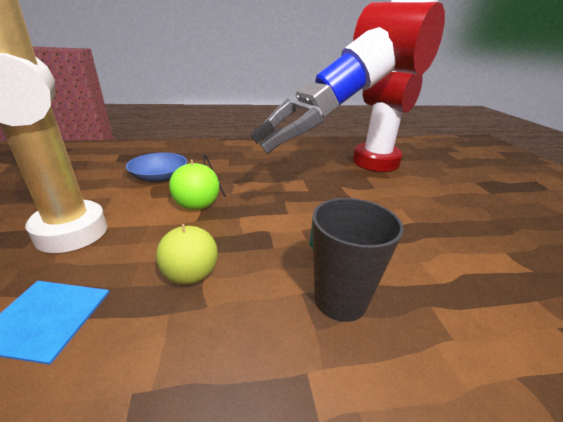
Question: Can you see whether pixel [72, 240] or the tile at [46, 320] is farther from the camera?
Answer: pixel [72, 240]

Question: depth check: the cup at [350, 263] beyond pixel [359, 144]? Yes or no?
Answer: no

Question: i need the depth for pixel [257, 150]
Answer: 74.3cm

Question: Tell which is farther away: pixel [12, 141] or the bowl at [155, 167].
Answer: the bowl at [155, 167]

Question: Estimate the camera's range to pixel [33, 224].
Answer: 38.4cm

Question: How much distance separates the camera from pixel [270, 276]?
Answer: 37.3cm

Question: What's the z-distance of pixel [182, 181] from the camera?
Answer: 45.3cm

